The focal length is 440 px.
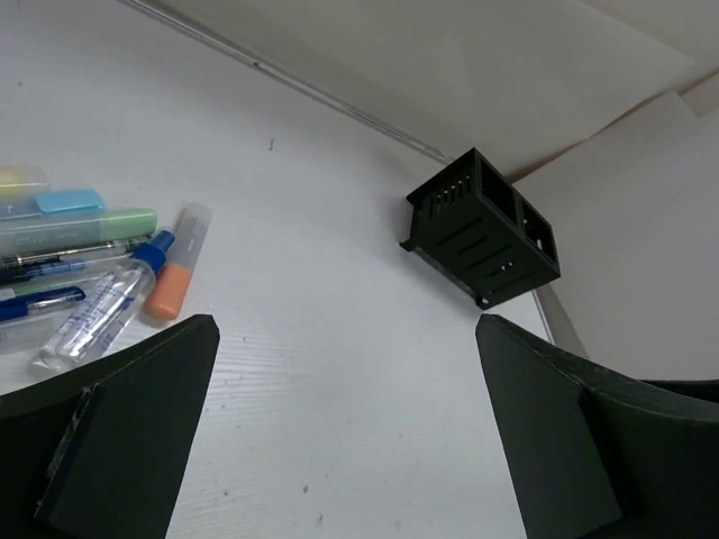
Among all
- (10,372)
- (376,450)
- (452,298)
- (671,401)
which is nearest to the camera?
(671,401)

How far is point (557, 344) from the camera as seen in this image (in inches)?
33.88

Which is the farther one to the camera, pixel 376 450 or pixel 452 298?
pixel 452 298

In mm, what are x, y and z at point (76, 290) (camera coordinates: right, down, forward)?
(-201, 10, 306)

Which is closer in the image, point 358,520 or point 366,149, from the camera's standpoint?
point 358,520

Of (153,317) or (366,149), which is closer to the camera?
(153,317)

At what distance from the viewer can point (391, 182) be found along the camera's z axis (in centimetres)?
66.0

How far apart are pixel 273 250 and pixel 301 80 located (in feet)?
1.05

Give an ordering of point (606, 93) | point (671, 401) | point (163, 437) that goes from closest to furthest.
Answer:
point (671, 401), point (163, 437), point (606, 93)

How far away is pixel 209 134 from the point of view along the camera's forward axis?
1.499 feet

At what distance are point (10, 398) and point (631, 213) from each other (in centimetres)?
93.8

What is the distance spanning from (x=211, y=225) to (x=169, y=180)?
2.16 inches

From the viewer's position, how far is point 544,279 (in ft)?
2.00

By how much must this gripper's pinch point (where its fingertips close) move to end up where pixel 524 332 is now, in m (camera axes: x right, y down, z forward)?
(0.050, -0.001, -0.030)

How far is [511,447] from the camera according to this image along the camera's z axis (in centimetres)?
11.9

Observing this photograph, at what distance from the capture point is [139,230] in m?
0.35

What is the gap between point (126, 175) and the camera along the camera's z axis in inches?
14.70

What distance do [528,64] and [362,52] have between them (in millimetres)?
264

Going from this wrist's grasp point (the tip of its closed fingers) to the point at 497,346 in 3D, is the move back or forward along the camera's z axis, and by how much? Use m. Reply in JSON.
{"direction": "back", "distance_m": 0.018}

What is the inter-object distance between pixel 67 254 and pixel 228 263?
0.13 m

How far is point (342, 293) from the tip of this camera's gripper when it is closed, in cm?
34.2

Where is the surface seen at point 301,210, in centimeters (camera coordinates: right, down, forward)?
(-7.0, -7.5, 50.3)

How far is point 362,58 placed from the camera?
24.56 inches

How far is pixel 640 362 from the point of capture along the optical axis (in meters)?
0.77

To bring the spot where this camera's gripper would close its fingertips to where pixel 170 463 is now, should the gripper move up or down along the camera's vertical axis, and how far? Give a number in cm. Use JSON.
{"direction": "down", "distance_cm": 3.3}

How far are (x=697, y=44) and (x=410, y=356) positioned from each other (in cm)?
68.0

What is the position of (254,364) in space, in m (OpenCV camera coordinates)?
(-0.094, 0.077, 0.381)
